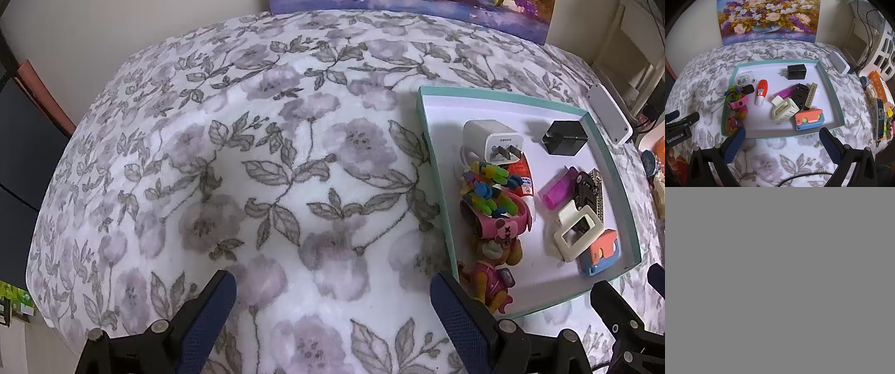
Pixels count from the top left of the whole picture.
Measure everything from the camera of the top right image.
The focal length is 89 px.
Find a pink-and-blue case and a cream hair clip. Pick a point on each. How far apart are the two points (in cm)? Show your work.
Pink-and-blue case: pixel (809, 119), depth ≈ 18.3 cm
Cream hair clip: pixel (784, 110), depth ≈ 17.0 cm
Gap in the image plane ≈ 6.0 cm
Depth gap = 18.3 − 17.0 = 1.3 cm
Total distance = √(gap in the image plane² + depth gap²) = √(6.0² + 1.3²) = 6.1 cm
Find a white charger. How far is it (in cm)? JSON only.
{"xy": [744, 78], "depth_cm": 19.1}
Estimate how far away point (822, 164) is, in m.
0.151
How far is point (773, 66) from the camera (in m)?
0.282
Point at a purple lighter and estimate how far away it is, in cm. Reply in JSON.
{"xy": [785, 92], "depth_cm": 22.6}
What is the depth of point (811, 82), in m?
0.258
